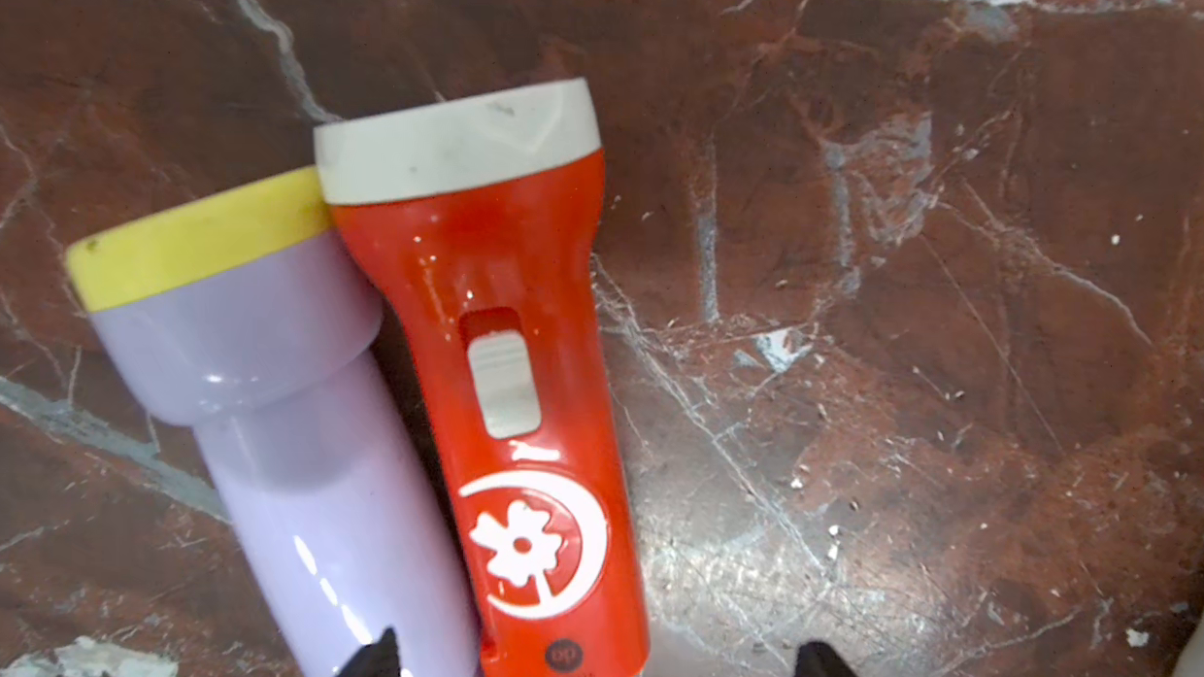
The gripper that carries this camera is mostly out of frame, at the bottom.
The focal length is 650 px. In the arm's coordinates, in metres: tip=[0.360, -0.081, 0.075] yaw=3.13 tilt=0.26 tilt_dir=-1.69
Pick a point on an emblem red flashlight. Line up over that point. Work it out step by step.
Emblem red flashlight: at (466, 190)
Going straight down, the gripper lands at: (590, 549)
Gap right in the image ≈ -0.019 m
Gap up in the image ≈ 0.065 m
Image right, in the arm's axes = (cos(yaw), sin(yaw)) = (cos(3.13), sin(3.13)) = (-1.000, 0.012)
Image up, in the arm's axes = (-sin(yaw), cos(yaw)) = (-0.012, -1.000)
Move = gap right × image right + gap up × image up = -0.019 × (-1.000, 0.012) + 0.065 × (-0.012, -1.000) = (0.018, -0.065) m
Goal = tip + move = (0.360, -0.081) + (0.018, -0.065) = (0.378, -0.146) m
Length of the move = √(0.018² + (-0.065)²) = 0.067 m
Lined up already (within 0.02 m)? 0.067 ≥ 0.02, so no
